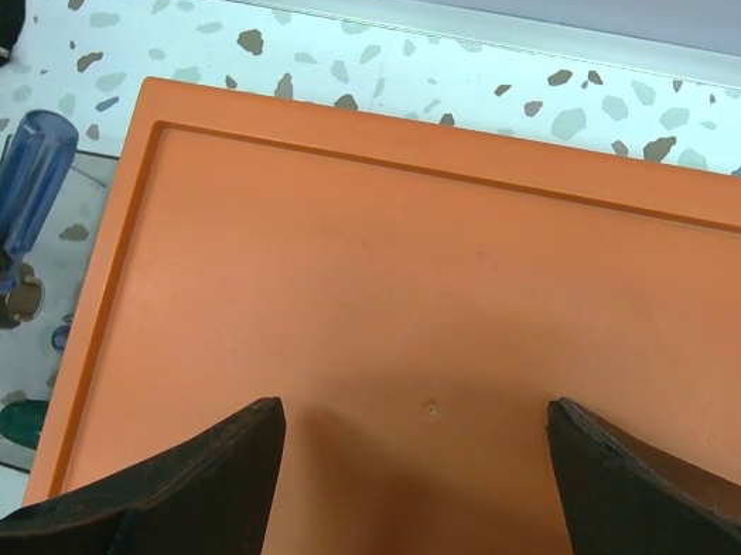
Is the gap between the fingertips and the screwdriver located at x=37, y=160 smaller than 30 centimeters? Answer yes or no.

yes

